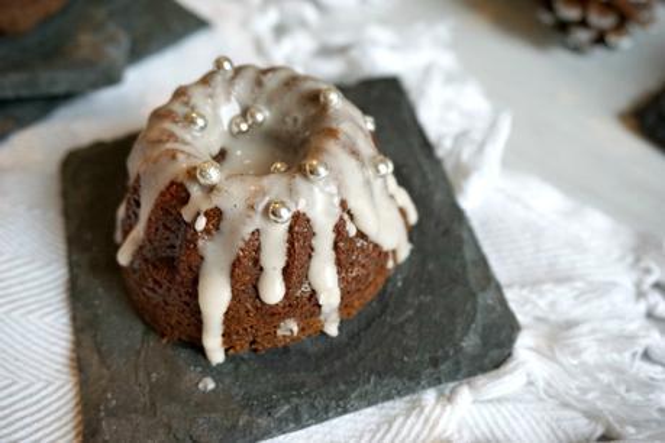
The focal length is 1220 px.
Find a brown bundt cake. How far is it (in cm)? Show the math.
Pixel: (257, 212)
Edges: (144, 316), (367, 116)
Apparent size = √((367 − 144)² + (316 − 116)²) = 300 px
Real size ≈ 8.7 cm
Depth = focal length × real size / apparent size = 1220 × 8.7 / 300 = 35.4 cm
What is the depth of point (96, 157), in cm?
41.5
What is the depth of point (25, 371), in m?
0.36
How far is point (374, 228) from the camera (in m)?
0.36
